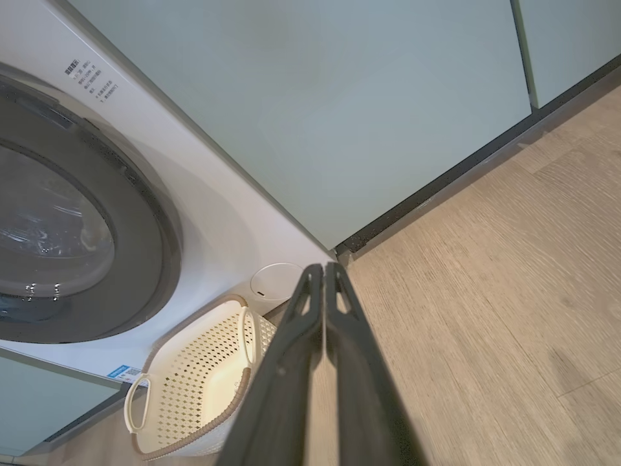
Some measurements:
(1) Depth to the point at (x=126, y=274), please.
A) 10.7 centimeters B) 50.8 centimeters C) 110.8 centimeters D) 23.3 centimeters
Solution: B
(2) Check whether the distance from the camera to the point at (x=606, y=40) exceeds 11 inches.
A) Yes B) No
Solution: A
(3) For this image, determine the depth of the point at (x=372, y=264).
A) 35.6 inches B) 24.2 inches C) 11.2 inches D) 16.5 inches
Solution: B
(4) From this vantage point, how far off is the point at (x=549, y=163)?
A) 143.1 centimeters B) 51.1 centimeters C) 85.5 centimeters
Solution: B
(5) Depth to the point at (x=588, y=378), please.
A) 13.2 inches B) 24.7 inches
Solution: A
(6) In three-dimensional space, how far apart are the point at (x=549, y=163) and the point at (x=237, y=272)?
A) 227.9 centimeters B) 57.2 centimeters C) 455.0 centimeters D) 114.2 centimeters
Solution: B
